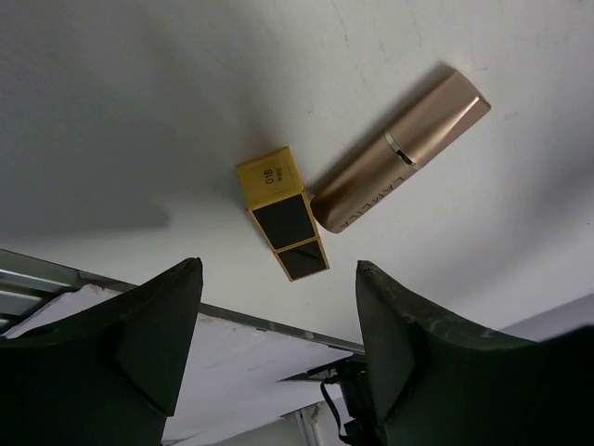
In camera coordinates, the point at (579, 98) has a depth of 16.4 cm.
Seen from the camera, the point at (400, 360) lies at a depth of 8.6 cm.
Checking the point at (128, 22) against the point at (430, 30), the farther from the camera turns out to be the point at (430, 30).
